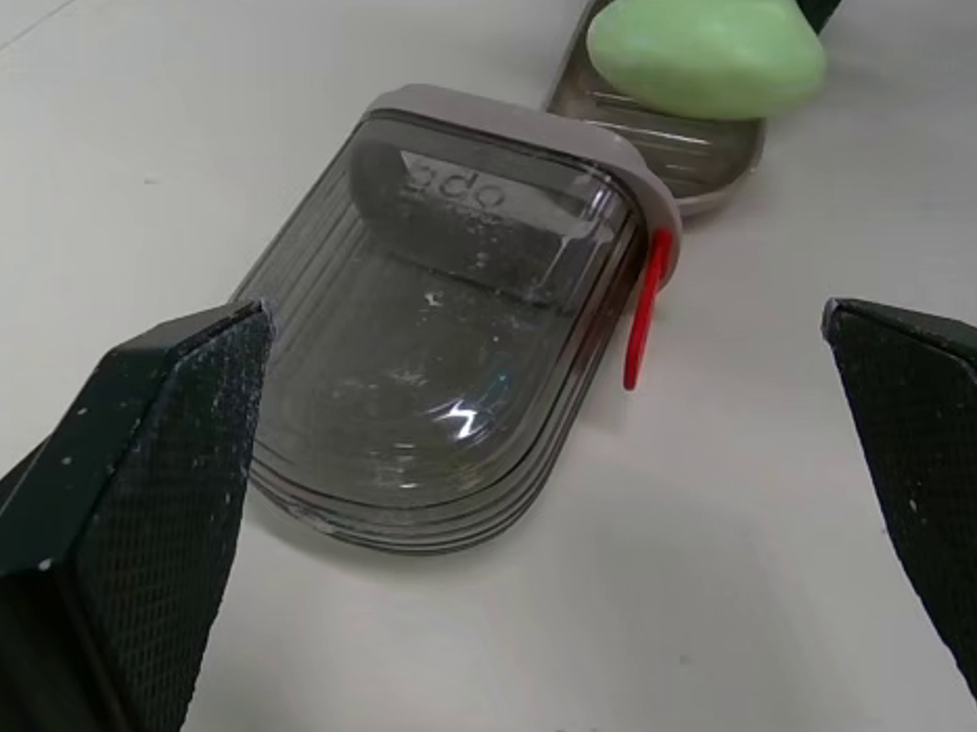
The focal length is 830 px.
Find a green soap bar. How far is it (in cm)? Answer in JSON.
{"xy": [710, 38], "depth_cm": 19.0}
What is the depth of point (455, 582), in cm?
14.3
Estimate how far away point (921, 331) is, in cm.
8.3
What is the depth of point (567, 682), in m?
0.13
